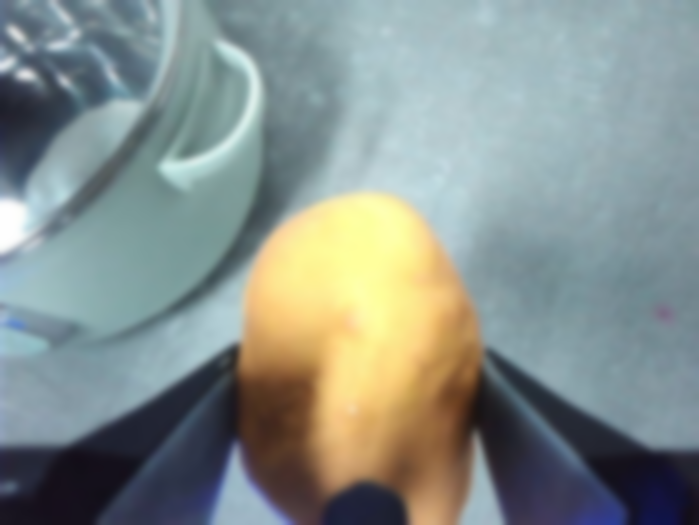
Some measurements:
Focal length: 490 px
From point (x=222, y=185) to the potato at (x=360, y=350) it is 210 mm.
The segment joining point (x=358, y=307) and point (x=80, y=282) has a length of 196 mm.
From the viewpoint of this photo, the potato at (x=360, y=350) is 93 mm away.
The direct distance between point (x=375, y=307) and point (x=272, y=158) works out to 286 mm.
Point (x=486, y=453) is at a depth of 116 mm.
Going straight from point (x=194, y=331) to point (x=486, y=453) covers 254 mm.
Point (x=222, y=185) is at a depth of 279 mm.
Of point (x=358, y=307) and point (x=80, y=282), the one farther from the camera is point (x=80, y=282).
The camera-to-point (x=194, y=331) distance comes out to 328 mm.
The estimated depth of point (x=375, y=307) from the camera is 96 mm.
